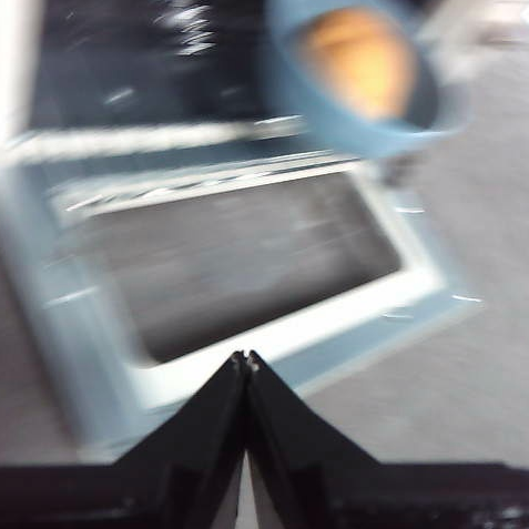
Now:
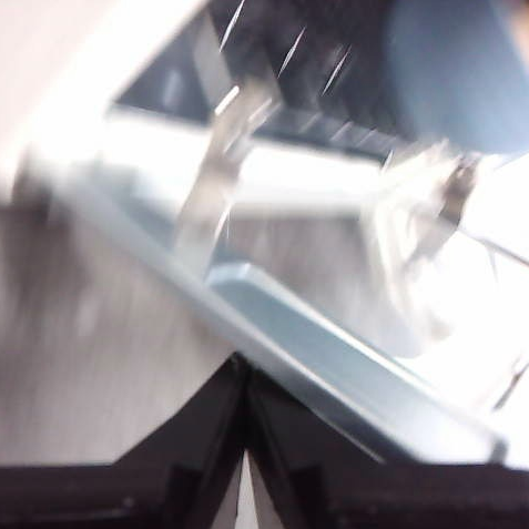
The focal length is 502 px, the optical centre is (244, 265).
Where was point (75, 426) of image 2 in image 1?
[79, 327]
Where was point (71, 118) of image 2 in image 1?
[7, 117]
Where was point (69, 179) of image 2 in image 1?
[35, 158]
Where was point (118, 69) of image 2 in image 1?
[15, 80]
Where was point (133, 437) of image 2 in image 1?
[126, 335]
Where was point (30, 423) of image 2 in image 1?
[45, 324]
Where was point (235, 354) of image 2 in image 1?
on the gripper
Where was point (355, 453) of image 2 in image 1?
on the gripper
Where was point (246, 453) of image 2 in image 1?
on the gripper
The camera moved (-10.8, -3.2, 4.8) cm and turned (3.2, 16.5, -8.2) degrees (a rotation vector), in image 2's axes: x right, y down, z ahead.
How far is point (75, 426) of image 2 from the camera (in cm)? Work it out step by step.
Same point in image 1: (79, 327)
Lens distortion: small
With the camera's turn undone = (79, 327) rotated by (-3.2, -16.5, 8.2) degrees = (-117, 328)
Shift in x = -117 − 75 = -192 px
Pixels from centre = -117 − 244 = -361 px
Depth = (focal length × move right − pixels from centre × move ahead) ÷ shift = (502 × (-10.8) − (-361) × 4.8) ÷ (-192) = (-5421.6 − (-1732.8)) ÷ (-192) = -3688.8 ÷ (-192) = 19.2 cm
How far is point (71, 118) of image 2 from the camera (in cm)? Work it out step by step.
Same point in image 1: (7, 117)
Lens distortion: small
With the camera's turn undone = (7, 117) rotated by (-3.2, -16.5, 8.2) degrees = (-168, 71)
Shift in x = -168 − 71 = -239 px
Pixels from centre = -168 − 244 = -412 px
Depth = (focal length × move right − pixels from centre × move ahead) ÷ shift = (502 × (-10.8) − (-412) × 4.8) ÷ (-239) = (-5421.6 − (-1977.6)) ÷ (-239) = -3444 ÷ (-239) = 14.4 cm
